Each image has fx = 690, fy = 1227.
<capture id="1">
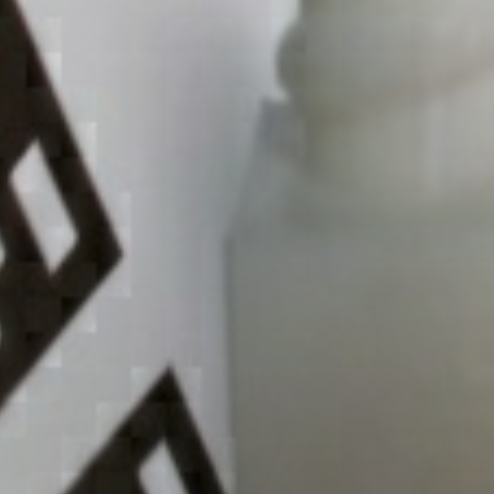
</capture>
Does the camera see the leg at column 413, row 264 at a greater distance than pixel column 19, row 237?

No.

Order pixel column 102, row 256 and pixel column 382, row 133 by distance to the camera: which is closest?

pixel column 382, row 133

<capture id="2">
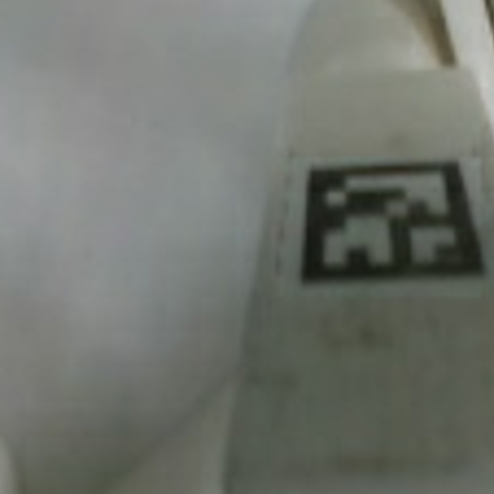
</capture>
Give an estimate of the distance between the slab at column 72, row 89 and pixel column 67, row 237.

Approximately 0.020 metres.

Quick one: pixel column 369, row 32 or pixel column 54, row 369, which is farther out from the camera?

Pixel column 54, row 369.

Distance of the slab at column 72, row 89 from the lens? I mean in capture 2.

The camera is 0.152 metres from the slab at column 72, row 89.

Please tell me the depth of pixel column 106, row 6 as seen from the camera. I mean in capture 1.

That's 0.125 metres.

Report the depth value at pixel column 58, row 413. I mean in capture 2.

I'd say 0.173 metres.

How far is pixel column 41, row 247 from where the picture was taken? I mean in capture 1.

Estimated at 0.132 metres.

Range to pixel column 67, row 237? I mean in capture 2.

0.161 metres, roughly.

